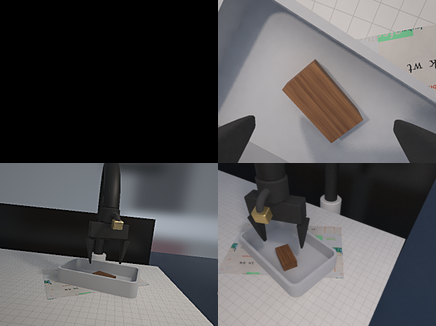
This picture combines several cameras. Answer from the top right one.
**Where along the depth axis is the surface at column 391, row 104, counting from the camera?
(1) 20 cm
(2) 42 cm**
(1) 20 cm

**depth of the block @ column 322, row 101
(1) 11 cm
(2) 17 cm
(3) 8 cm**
(2) 17 cm

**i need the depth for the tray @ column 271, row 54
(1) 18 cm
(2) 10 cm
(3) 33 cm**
(1) 18 cm

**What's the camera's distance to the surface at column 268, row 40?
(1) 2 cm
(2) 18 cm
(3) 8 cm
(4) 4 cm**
(2) 18 cm

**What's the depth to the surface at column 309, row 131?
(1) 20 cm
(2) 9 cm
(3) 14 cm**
(1) 20 cm

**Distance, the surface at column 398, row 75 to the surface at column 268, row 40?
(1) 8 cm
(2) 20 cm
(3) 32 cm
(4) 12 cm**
(4) 12 cm

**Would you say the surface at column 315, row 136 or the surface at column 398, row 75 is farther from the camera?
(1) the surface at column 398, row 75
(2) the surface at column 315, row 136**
(2) the surface at column 315, row 136

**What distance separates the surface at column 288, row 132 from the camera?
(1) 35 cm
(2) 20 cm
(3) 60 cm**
(2) 20 cm

